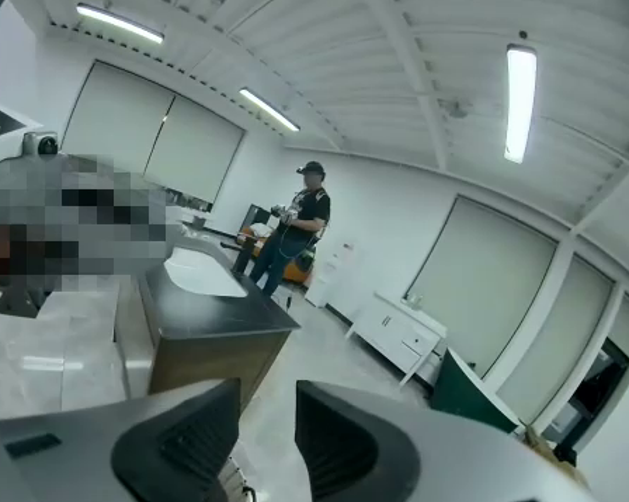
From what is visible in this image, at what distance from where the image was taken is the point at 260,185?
5.197 meters

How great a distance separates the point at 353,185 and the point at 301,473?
4.007 meters

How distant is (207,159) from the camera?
4226 mm

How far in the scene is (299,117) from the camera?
3706 millimetres

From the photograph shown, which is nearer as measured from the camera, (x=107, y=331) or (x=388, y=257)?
(x=107, y=331)

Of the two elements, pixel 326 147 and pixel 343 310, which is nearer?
pixel 343 310

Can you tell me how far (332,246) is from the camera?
12.823 ft

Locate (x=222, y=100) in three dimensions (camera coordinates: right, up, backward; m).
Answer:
(-1.784, 3.303, -3.860)

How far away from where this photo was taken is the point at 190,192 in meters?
4.235

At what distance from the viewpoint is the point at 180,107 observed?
11.303 feet

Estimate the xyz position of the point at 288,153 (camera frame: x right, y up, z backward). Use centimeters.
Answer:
(-57.6, 242.6, -511.7)

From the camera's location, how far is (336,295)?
3.634m

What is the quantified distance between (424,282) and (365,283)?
884mm

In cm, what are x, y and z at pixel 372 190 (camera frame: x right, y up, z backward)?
(101.0, 105.1, -370.3)

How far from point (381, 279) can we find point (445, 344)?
1308 mm

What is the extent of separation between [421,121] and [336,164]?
81.26 inches

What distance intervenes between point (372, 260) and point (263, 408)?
279.6 centimetres

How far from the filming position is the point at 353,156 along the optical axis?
4.069 m

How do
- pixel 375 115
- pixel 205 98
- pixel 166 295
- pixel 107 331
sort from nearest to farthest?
pixel 166 295 → pixel 107 331 → pixel 375 115 → pixel 205 98

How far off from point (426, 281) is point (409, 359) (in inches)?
45.98

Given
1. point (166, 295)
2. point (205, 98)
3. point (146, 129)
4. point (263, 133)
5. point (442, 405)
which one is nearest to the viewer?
point (166, 295)

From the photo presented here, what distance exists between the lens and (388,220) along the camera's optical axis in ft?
11.327
